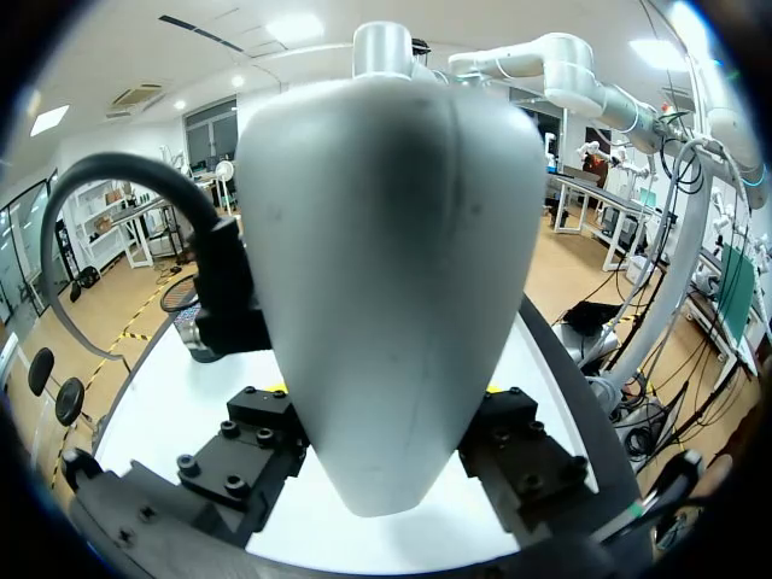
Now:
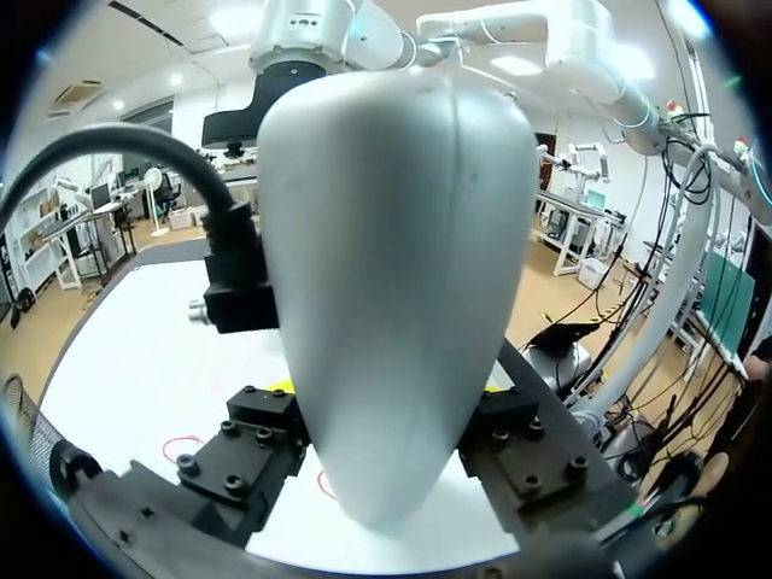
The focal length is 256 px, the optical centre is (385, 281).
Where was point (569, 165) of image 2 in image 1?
[619, 162]
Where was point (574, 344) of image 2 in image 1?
[603, 326]
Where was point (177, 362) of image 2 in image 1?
hidden
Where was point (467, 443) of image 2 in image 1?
on the gripper
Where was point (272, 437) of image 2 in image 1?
on the gripper
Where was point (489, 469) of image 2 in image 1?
on the gripper
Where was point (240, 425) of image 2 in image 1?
on the gripper
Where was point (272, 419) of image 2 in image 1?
on the gripper
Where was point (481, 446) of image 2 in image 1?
on the gripper
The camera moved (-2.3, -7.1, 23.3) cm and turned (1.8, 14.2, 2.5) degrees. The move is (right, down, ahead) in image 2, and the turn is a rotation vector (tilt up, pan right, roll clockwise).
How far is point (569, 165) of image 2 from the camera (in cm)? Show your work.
In image 1: (619, 162)
Lens distortion: too large to triangulate
Depth by eye: about 226.6 cm
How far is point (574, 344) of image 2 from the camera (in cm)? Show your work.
In image 1: (603, 326)
Lens distortion: too large to triangulate
Depth by eye: about 88.0 cm
